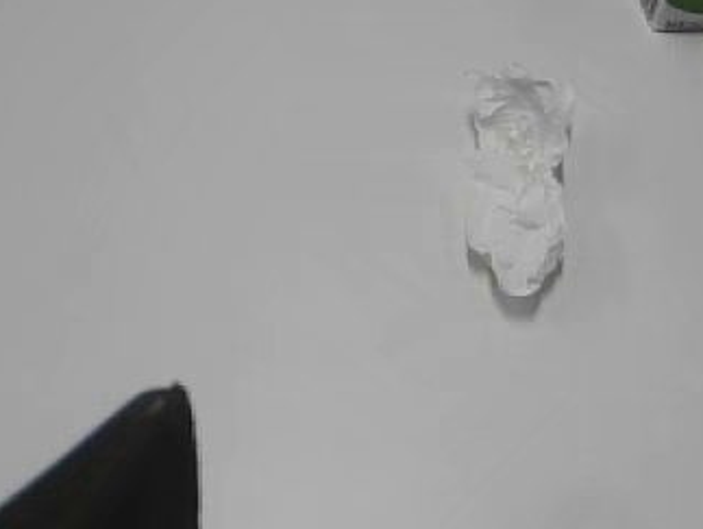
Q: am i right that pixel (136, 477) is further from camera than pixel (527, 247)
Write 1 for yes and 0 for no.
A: 0
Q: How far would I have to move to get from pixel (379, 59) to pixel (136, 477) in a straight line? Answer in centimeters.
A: 38.4
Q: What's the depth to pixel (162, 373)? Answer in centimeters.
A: 38.0
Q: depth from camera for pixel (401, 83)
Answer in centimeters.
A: 46.0
